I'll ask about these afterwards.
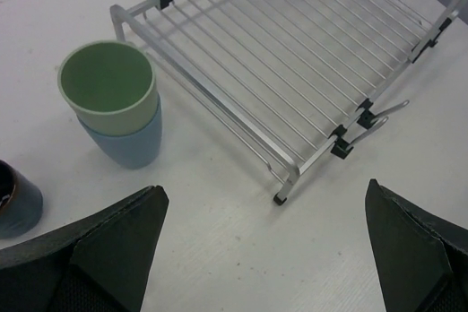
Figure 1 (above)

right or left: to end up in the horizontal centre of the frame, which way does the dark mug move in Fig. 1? right
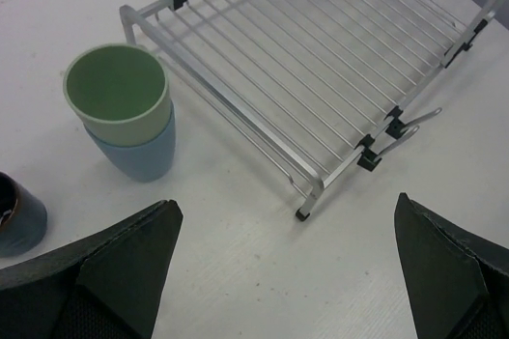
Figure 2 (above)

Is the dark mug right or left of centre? left
